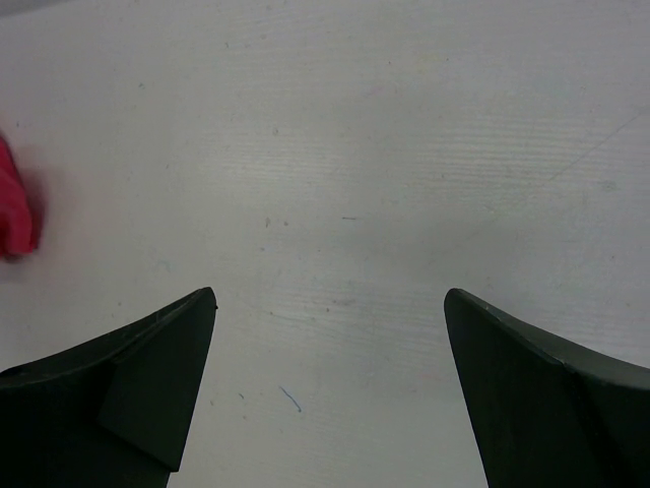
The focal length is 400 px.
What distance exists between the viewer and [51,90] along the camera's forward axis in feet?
1.178

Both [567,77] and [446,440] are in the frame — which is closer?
[567,77]

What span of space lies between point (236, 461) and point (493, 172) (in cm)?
29.6

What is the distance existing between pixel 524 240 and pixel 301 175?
0.150 metres

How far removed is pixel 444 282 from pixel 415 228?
1.51 inches

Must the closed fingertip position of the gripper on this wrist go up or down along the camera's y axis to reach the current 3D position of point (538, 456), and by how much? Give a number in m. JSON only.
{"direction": "down", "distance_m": 0.026}

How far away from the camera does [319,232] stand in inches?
11.00

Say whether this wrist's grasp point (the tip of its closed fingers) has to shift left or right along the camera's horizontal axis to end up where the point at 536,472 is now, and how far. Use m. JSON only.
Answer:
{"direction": "right", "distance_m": 0.045}

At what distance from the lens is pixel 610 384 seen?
6.3cm

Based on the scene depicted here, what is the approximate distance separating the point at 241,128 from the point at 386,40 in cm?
11.8

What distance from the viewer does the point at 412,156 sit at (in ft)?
0.824

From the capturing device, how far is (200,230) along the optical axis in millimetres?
315

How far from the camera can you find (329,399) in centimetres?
29.0

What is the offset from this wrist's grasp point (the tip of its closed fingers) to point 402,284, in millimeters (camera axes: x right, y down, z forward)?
(47, 4, 113)

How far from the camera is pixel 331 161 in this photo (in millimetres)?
271

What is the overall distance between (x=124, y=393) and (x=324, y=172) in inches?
8.26

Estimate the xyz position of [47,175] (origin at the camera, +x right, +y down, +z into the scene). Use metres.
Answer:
(-0.270, -0.071, 0.372)

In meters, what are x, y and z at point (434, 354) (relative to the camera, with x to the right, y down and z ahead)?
(0.066, 0.068, 0.260)

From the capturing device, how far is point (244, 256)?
0.303 meters

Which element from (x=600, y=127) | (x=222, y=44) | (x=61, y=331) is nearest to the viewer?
(x=600, y=127)

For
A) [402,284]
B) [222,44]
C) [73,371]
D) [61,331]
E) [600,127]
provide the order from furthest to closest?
1. [61,331]
2. [222,44]
3. [402,284]
4. [600,127]
5. [73,371]

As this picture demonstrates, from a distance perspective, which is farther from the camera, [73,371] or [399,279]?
[399,279]

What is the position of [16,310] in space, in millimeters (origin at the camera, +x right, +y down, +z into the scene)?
(-329, 62, 410)

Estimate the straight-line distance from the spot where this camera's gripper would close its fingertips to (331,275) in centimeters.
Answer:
13.0

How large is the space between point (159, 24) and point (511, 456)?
0.359m

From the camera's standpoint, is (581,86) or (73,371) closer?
(73,371)

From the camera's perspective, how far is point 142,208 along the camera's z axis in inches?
13.17
